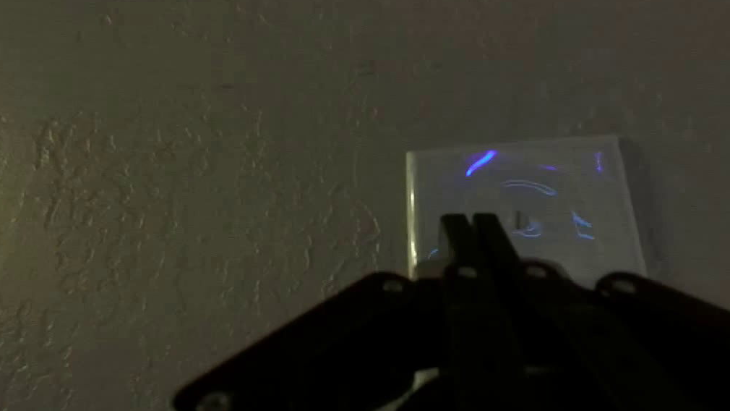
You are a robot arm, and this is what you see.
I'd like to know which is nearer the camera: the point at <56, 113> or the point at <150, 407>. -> the point at <150, 407>
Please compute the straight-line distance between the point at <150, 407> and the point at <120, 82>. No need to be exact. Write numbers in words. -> fifteen centimetres
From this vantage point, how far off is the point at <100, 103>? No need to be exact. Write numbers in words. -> twenty-six centimetres
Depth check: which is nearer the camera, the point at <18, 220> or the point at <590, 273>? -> the point at <590, 273>
